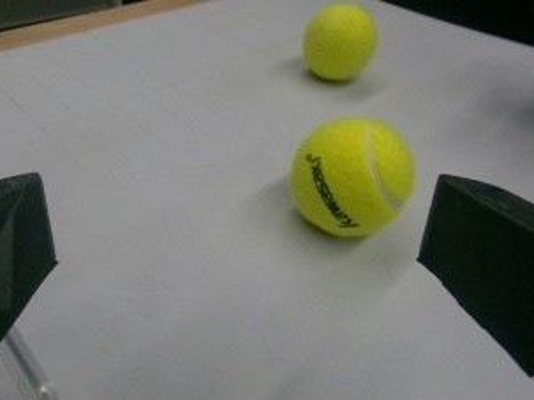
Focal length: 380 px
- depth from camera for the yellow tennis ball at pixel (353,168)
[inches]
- roughly 7.7 in
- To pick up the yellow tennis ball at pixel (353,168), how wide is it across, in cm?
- roughly 6.4 cm
